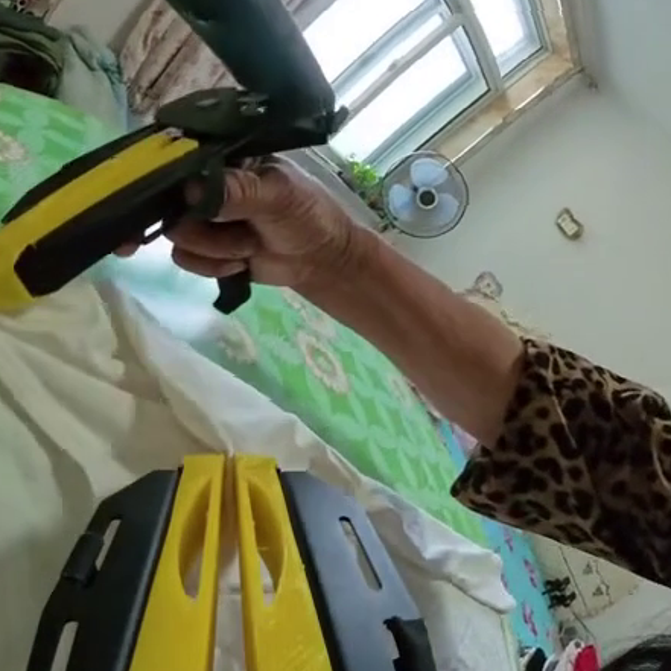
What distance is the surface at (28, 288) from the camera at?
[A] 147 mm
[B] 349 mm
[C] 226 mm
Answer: A
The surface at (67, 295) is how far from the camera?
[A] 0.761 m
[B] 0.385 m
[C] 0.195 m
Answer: C
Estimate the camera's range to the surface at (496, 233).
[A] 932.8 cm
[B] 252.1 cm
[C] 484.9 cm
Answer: B
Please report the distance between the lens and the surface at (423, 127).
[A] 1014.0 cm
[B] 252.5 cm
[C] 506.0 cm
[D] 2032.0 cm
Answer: B
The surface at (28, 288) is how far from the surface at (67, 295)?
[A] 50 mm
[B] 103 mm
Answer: A
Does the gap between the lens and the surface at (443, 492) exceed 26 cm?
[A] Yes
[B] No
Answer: A
